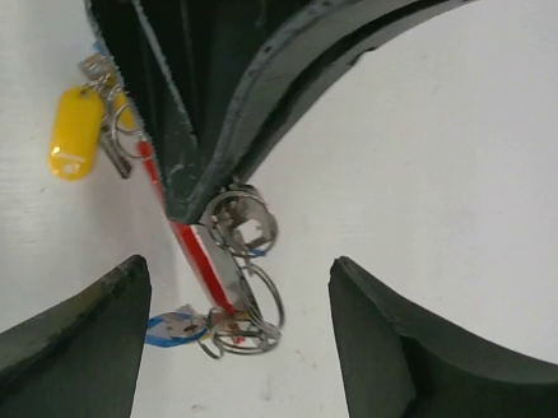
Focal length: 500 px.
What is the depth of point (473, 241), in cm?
42.2
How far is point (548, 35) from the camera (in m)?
0.500
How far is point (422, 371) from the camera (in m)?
0.073
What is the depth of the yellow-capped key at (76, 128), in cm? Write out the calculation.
Actual size: about 4.7 cm
Edges: (68, 179), (84, 87)
Size in pixels = sqrt((84 - 68)^2 + (179 - 87)^2) = 93 px
Depth = focal length * actual size / size in pixels = 500 * 4.7 / 93 = 25.3 cm
